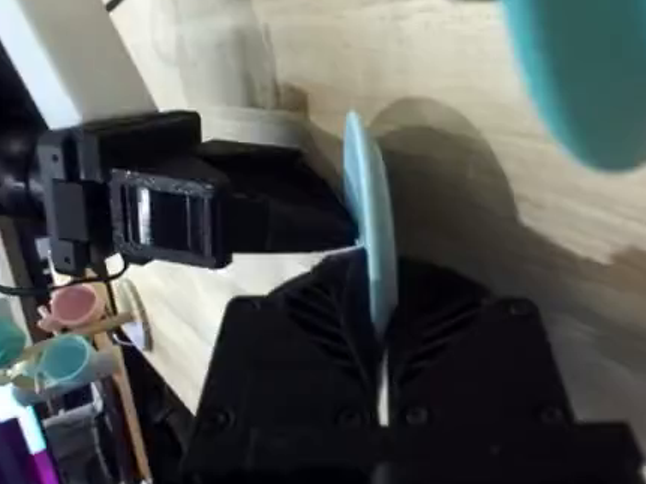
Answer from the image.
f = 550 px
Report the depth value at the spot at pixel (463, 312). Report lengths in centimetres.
About 16 centimetres
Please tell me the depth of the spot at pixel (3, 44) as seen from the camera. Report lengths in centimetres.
About 27 centimetres
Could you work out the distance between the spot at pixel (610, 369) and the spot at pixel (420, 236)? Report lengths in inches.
About 4 inches
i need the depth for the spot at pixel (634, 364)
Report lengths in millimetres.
About 164 millimetres
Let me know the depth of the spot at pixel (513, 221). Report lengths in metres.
About 0.19 metres
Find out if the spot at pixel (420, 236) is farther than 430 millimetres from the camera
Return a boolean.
False
